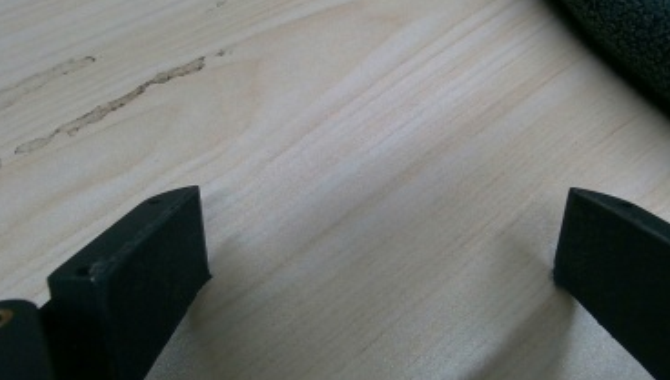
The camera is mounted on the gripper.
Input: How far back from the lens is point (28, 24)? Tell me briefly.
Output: Approximately 14.1 cm.
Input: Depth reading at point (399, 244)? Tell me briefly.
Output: 10.2 cm.
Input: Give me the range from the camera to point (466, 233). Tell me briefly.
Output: Close to 10.2 cm.
